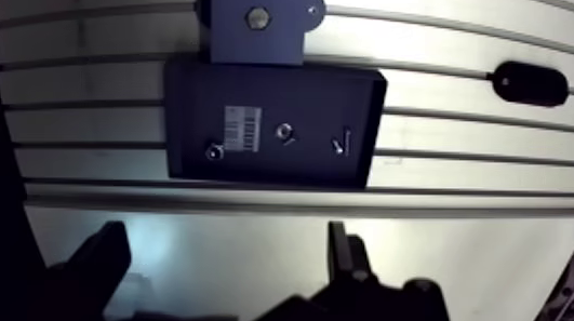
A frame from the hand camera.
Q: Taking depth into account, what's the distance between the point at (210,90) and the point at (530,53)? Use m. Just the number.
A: 0.347
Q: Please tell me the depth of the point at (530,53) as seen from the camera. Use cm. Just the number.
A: 39.1
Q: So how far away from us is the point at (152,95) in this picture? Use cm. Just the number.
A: 41.1
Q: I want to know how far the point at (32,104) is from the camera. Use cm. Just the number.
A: 41.1
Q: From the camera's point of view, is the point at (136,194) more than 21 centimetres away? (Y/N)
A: Y
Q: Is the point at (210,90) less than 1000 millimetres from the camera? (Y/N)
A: Y
